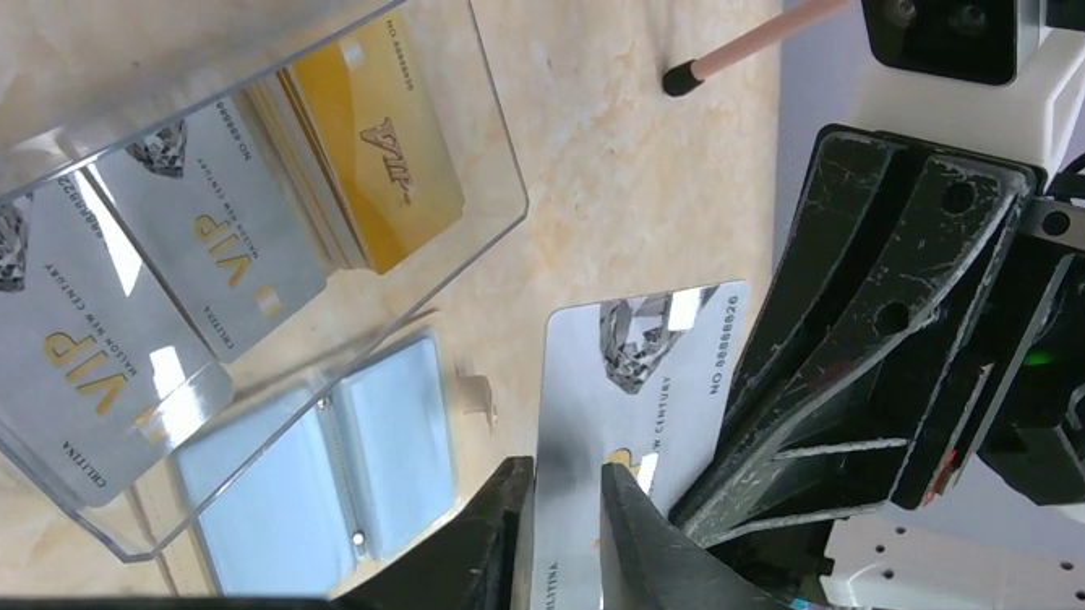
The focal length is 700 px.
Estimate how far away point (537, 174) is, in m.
0.40
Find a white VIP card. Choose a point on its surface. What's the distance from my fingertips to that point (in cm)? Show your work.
Where the fingertips would meet: pixel (563, 480), depth ≈ 14.9 cm
White VIP card: pixel (190, 187), depth ≈ 23.3 cm
Forward = object depth − fingertip depth = 23.3 − 14.9 = 8.4 cm
Right of the fingertips ≈ -12.5 cm
Down from the fingertips ≈ -8.7 cm
Total distance = √(forward² + right² + down²) = √(8.4² + (-12.5)² + (-8.7)²) = 17.4 cm
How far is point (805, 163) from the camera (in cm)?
74.2
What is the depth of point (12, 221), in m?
0.18
